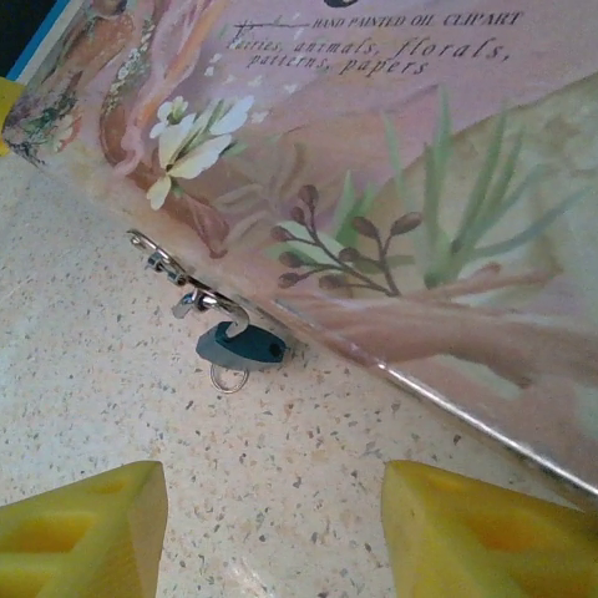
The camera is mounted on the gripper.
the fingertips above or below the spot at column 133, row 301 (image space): below
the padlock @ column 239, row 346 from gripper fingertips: 7 centimetres
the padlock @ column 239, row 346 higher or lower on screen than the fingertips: higher
